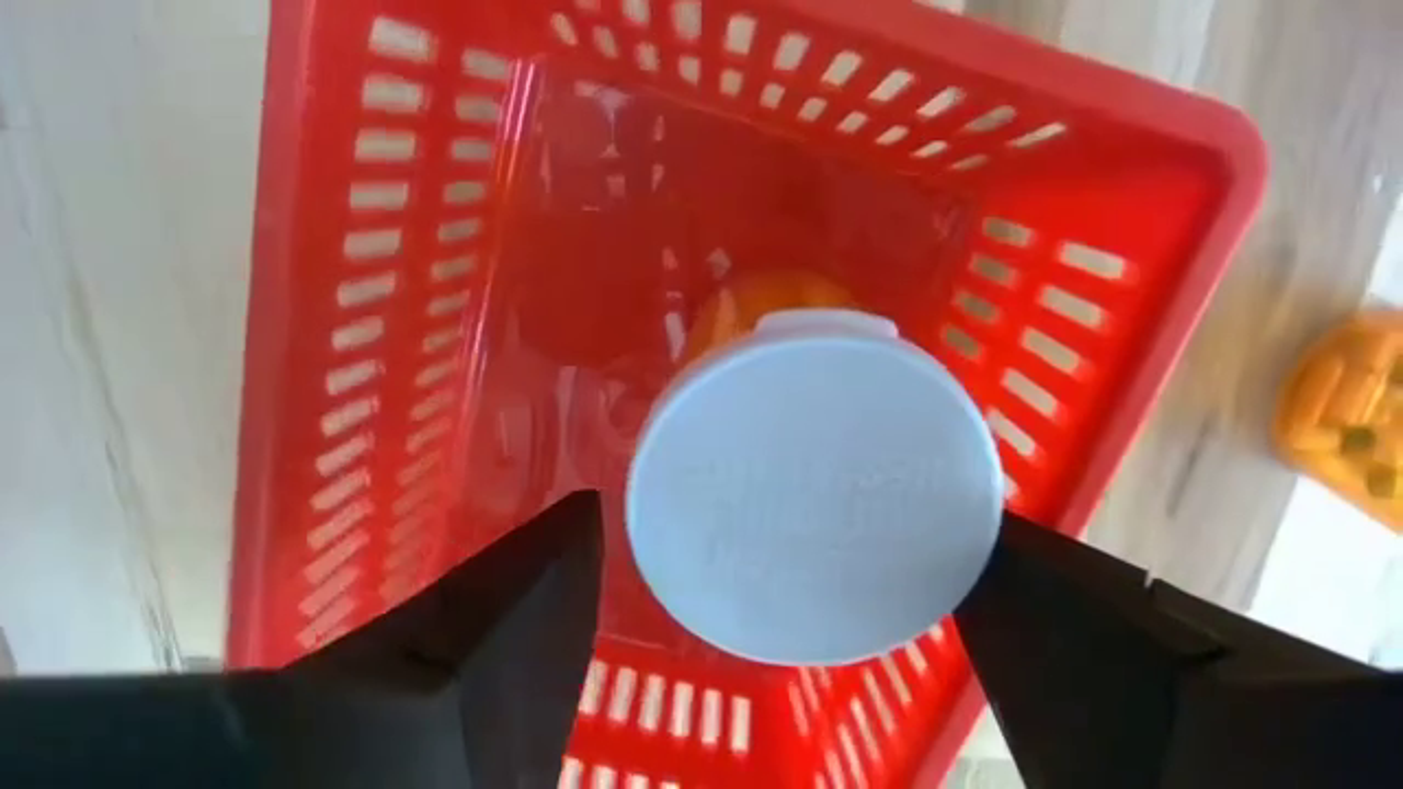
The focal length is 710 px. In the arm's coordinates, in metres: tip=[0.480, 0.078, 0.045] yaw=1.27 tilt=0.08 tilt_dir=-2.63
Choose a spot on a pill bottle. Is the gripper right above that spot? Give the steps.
Pill bottle: pixel (812, 509)
Going straight down, the gripper lands at: (784, 515)
Gap right in the image ≈ 0.002 m
Gap up in the image ≈ 0.014 m
Image right, in the arm's axes = (cos(yaw), sin(yaw)) = (cos(1.27), sin(1.27)) = (0.296, 0.955)
Image up, in the arm's axes = (-sin(yaw), cos(yaw)) = (-0.955, 0.296)
Move = gap right · image right + gap up · image up = 0.002 · (0.296, 0.955) + 0.014 · (-0.955, 0.296) = (-0.013, 0.006) m
Target = tip + move = (0.480, 0.078) + (-0.013, 0.006) = (0.467, 0.084) m
Distance to move = √((-0.013)² + 0.006²) = 0.014 m
Lined up (within 0.02 m)? 0.014 < 0.02, so yes
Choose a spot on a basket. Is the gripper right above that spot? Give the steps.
Basket: pixel (1097, 349)
Going straight down, the gripper lands at: (784, 515)
Gap right in the image ≈ 0.044 m
Gap up in the image ≈ 0.027 m
Image right, in the arm's axes = (cos(yaw), sin(yaw)) = (cos(1.27), sin(1.27)) = (0.296, 0.955)
Image up, in the arm's axes = (-sin(yaw), cos(yaw)) = (-0.955, 0.296)
Move = gap right · image right + gap up · image up = 0.044 · (0.296, 0.955) + 0.027 · (-0.955, 0.296) = (-0.013, 0.050) m
Target = tip + move = (0.480, 0.078) + (-0.013, 0.050) = (0.467, 0.128) m
Distance to move = √((-0.013)² + 0.050²) = 0.052 m
Lined up (within 0.02 m)? 0.052 ≥ 0.02, so no
